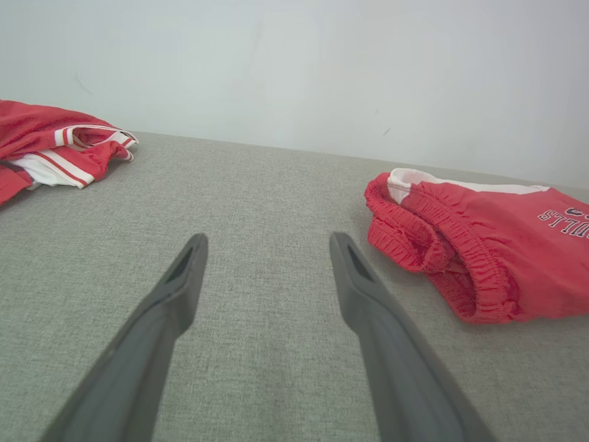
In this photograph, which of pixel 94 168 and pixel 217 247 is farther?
pixel 94 168

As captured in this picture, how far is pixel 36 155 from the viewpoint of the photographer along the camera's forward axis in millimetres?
254

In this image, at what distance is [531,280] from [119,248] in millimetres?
283

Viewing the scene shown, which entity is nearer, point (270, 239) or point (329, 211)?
point (270, 239)

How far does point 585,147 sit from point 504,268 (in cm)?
65.5

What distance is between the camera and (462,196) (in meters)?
0.236

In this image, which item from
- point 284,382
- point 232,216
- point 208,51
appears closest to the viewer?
point 284,382

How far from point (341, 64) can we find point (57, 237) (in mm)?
502

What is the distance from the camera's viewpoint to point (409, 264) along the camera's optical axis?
0.720 ft

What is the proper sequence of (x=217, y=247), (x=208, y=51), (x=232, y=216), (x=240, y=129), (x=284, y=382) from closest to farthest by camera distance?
(x=284, y=382)
(x=217, y=247)
(x=232, y=216)
(x=208, y=51)
(x=240, y=129)

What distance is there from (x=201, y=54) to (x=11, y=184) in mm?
379

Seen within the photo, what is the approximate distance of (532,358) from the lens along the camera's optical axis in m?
0.202

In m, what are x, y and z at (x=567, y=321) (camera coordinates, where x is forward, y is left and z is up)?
(0.231, -0.207, -0.076)

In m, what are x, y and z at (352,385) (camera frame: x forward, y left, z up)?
(0.166, -0.033, -0.093)

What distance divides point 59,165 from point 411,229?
31.9cm

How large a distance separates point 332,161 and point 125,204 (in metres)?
0.267

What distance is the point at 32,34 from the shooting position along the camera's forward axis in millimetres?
455

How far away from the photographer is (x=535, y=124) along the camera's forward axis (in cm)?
60.9

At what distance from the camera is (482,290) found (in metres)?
0.200

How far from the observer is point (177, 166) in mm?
327

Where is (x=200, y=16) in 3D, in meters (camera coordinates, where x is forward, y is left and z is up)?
(0.473, 0.151, 0.332)

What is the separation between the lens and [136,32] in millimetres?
474

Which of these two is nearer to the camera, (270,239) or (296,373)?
(296,373)
